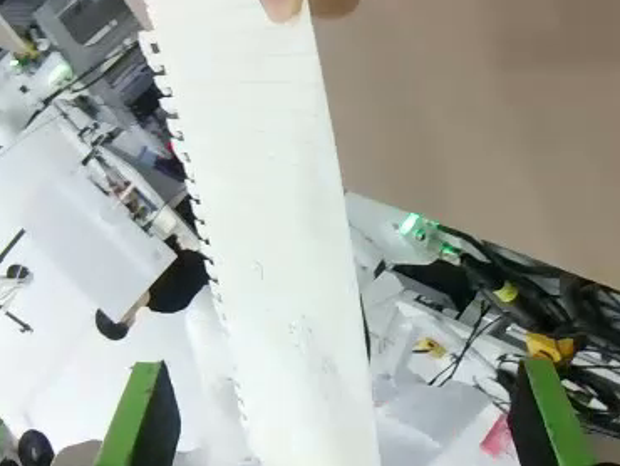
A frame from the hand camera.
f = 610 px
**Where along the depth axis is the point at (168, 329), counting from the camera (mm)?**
2795 millimeters

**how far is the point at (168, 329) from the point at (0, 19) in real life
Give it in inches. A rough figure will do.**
62 inches

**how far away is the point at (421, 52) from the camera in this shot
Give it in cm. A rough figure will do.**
40 centimeters

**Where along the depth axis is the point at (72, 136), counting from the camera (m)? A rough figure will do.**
2.74 meters

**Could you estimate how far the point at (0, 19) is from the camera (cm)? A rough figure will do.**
186 centimeters

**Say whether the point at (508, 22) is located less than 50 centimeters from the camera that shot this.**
yep

